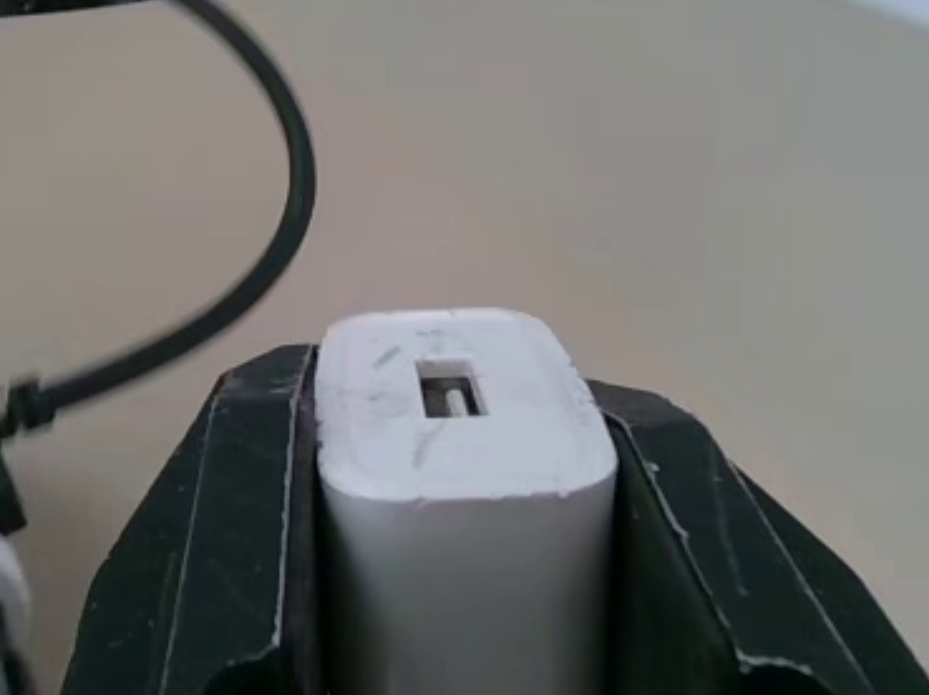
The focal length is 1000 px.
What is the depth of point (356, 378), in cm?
8.3
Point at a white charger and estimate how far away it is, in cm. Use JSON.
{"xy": [467, 459], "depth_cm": 7.2}
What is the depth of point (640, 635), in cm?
6.9
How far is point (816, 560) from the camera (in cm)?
6.4
